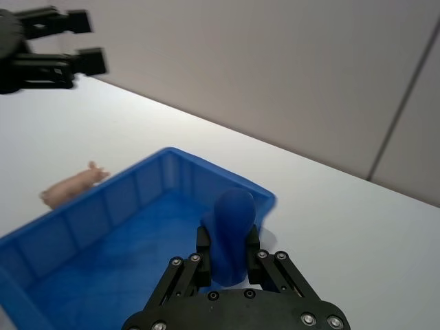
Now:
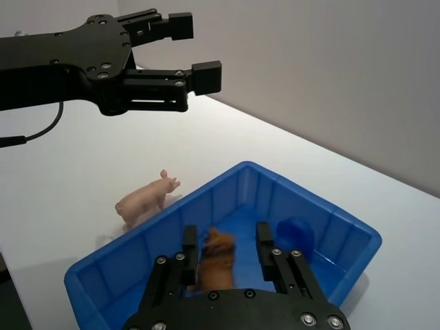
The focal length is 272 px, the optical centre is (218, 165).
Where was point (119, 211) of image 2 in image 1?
[45, 200]
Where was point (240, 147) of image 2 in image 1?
[173, 140]
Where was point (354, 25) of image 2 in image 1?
[260, 26]
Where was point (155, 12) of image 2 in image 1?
[53, 9]
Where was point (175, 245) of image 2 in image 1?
[102, 226]
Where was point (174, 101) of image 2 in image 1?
[63, 81]
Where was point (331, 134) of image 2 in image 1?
[254, 124]
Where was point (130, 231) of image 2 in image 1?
[50, 213]
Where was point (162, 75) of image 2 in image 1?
[49, 58]
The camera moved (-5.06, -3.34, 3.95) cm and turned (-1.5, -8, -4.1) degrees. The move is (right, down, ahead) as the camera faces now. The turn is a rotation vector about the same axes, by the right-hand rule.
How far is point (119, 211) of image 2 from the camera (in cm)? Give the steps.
Same point in image 1: (45, 200)
Lens distortion: small
Without the rotation = (45, 200) rotated by (1.5, 8, 4.1) degrees = (93, 180)
Shift in y = 180 - 211 = -31 px
Pixels from centre = 180 - 165 = 15 px
Depth = (focal length × move down - pixels from centre × move ahead) / shift = (272 × (-3.34) - 15 × 3.95) / (-31) = (-908.48 - 59.25) / (-31) = -967.73 / (-31) = 31.2 cm
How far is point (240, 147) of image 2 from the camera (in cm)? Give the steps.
Same point in image 1: (173, 140)
Lens distortion: small
Without the rotation = (173, 140) rotated by (1.5, 8, 4.1) degrees = (213, 131)
Shift in x = 213 - 240 = -27 px
Pixels from centre = 213 - 218 = -5 px
Depth = (focal length × move right - pixels from centre × move ahead) / shift = (272 × (-5.06) - (-5) × 3.95) / (-27) = (-1376.32 - (-19.75)) / (-27) = -1356.57 / (-27) = 50.2 cm
